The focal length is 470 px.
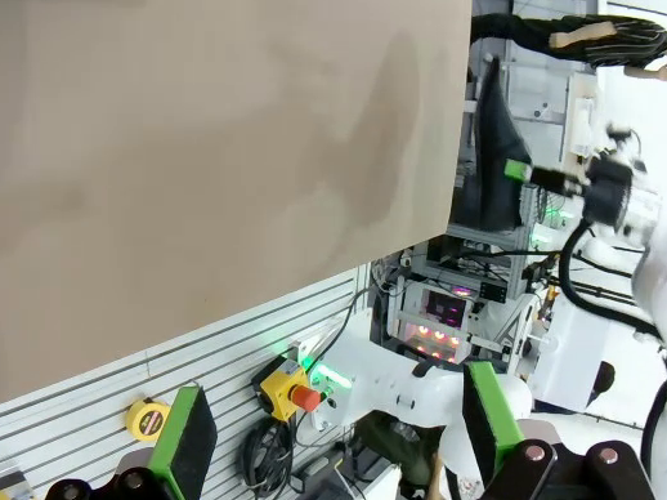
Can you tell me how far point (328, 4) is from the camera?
494 mm

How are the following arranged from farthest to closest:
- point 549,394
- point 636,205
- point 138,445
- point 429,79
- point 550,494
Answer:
point 549,394, point 429,79, point 138,445, point 636,205, point 550,494

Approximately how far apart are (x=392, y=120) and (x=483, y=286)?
206.3 centimetres

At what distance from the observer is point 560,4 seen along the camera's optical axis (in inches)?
138.57

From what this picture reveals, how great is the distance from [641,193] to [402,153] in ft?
1.190

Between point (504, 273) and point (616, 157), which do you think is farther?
point (504, 273)

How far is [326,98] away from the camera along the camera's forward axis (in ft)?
1.744

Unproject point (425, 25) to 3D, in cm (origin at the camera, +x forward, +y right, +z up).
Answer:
(67.5, 14.6, 35.6)

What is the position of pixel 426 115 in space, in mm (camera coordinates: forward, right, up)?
(744, 154, 223)

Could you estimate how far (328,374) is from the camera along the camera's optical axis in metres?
0.849

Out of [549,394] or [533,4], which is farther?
[533,4]

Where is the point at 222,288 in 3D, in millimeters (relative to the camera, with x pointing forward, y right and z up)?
(473, -115, -39)

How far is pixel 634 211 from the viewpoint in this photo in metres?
0.545

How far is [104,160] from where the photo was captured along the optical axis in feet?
1.099

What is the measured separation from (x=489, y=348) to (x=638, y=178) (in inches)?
92.65

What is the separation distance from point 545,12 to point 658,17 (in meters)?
1.095

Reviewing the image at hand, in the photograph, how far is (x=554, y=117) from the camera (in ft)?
6.796

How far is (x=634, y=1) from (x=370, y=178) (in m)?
4.215

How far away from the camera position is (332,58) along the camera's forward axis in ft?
1.719

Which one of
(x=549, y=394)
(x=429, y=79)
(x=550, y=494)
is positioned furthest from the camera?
(x=549, y=394)

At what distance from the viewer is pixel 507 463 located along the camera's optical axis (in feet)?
0.302

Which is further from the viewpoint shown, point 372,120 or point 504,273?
point 504,273

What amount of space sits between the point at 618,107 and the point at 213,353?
150.75 inches
